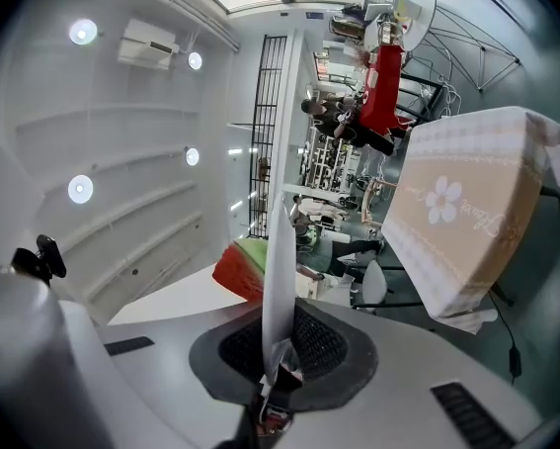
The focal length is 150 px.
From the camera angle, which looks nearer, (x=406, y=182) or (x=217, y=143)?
(x=406, y=182)

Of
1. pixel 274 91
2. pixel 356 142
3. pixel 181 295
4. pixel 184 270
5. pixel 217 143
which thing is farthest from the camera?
pixel 184 270

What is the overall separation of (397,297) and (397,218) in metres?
1.186

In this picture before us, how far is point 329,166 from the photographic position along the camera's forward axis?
457.8 cm

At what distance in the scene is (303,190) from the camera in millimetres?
4968

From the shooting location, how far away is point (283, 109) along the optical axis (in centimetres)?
398.3

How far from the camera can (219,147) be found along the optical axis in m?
5.438

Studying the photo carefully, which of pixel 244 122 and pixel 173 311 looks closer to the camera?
pixel 173 311

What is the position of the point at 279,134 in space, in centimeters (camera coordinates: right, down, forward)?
(-5.5, -287.9, 436.4)

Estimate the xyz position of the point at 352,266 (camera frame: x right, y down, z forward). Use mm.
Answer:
(722, 424, 1379)

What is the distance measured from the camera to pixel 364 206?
44.97 inches

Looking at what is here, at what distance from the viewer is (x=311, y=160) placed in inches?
183.38

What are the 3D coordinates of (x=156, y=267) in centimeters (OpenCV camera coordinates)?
(-480.3, 164.2, 482.4)

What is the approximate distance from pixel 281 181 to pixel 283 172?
0.316 metres

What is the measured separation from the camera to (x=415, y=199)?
51.4 cm

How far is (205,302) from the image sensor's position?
2.252 metres

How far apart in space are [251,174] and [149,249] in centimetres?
467.8

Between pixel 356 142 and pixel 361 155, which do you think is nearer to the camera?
pixel 356 142

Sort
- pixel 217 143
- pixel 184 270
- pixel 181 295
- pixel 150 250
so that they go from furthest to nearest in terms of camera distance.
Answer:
pixel 184 270 → pixel 217 143 → pixel 150 250 → pixel 181 295

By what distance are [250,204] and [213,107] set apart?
4.080m

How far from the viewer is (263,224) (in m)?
6.564

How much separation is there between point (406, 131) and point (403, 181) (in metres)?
1.811

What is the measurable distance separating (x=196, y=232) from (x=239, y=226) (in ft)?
7.418
